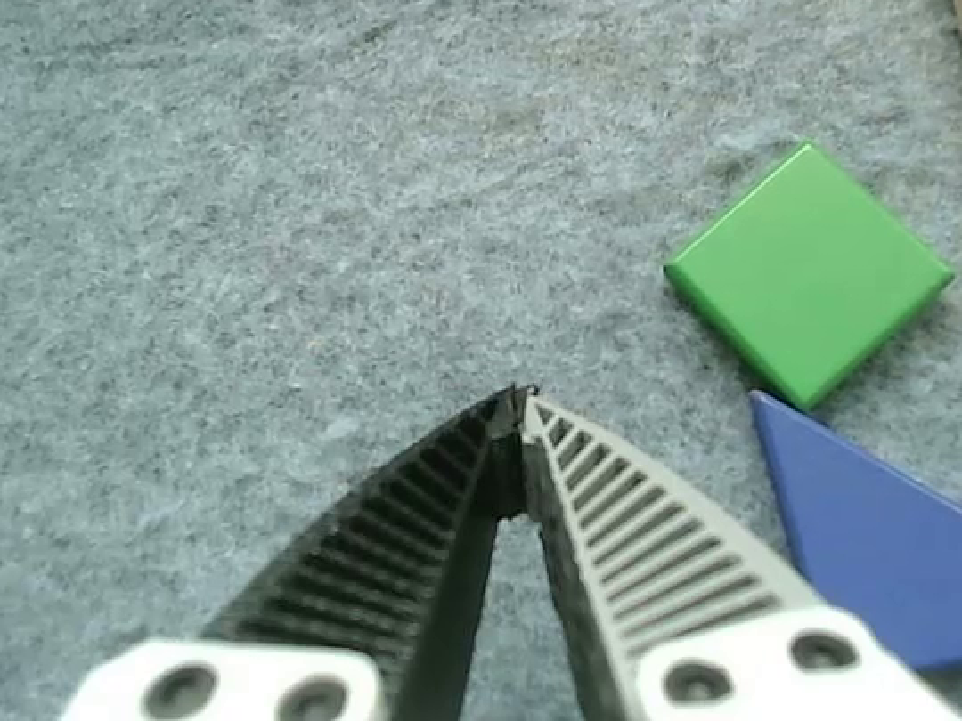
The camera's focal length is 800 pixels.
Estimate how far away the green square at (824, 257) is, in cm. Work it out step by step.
Physical size ≈ 3.5 cm
Opposite edges: (734, 346), (880, 203)
Apparent size = √((880 − 734)² + (346 − 203)²) = 204 px
Distance from the camera = focal length × physical size / apparent size = 800 × 3.5 / 204 = 13.7 cm
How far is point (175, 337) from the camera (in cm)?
16.7
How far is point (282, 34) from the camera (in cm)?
18.0
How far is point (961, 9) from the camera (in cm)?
15.1
